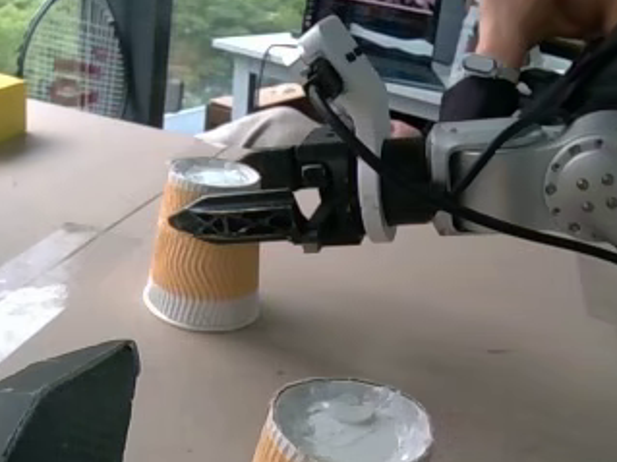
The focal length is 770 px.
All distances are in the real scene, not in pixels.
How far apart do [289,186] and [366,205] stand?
0.143 feet

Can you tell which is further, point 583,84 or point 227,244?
point 583,84

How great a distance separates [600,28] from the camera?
2.948 ft

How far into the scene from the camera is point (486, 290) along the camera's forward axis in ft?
1.861

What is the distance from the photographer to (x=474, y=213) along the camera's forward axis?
0.378m

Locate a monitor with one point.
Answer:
[381, 6]

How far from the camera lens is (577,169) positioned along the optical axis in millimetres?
351

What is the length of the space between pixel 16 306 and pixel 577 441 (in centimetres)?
31.9

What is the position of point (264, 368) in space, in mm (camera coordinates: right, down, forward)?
(-24, 76, 413)

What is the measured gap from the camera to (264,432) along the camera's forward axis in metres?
0.239

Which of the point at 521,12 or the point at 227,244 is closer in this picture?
the point at 227,244

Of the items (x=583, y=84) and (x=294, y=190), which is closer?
(x=294, y=190)

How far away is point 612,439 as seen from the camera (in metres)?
0.398

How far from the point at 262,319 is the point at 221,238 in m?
0.072

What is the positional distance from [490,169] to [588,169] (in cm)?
4.6

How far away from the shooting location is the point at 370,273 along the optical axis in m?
0.555

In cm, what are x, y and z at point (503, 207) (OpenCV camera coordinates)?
(9.6, -1.1, 37.5)

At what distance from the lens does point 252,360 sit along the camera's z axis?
1.369 ft
